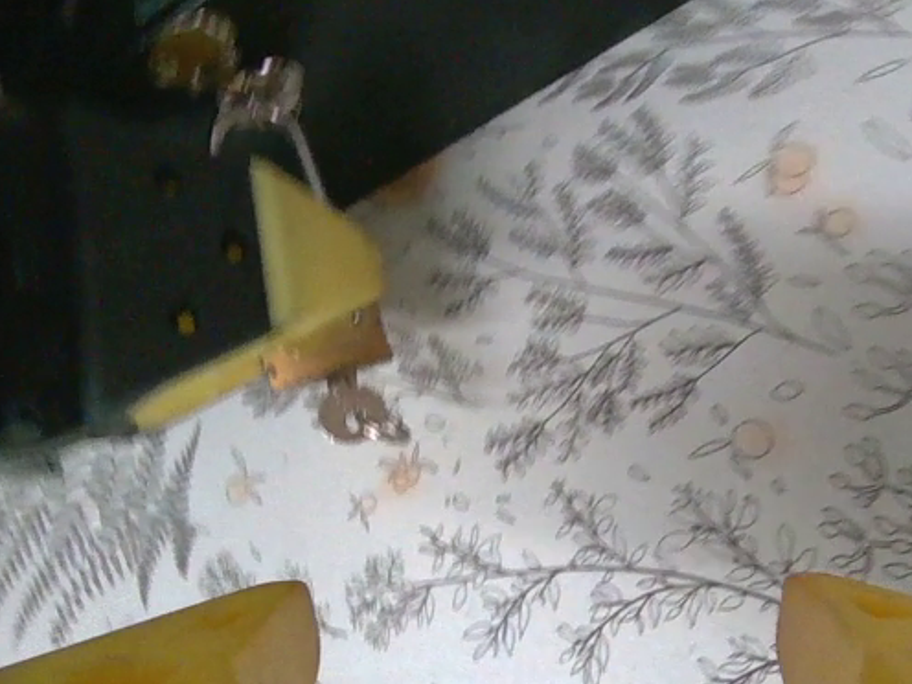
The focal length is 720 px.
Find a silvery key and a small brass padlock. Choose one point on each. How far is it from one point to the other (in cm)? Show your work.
Silvery key: pixel (359, 412), depth ≈ 18.2 cm
Small brass padlock: pixel (326, 348), depth ≈ 17.0 cm
Offset across the image ≈ 1.7 cm
Depth offset = 18.2 − 17.0 = 1.2 cm
Distance = √(offset across the image² + depth offset²) = √(1.7² + 1.2²) = 2.1 cm
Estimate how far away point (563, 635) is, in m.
0.173
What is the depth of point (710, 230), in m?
0.182
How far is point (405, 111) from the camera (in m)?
0.203
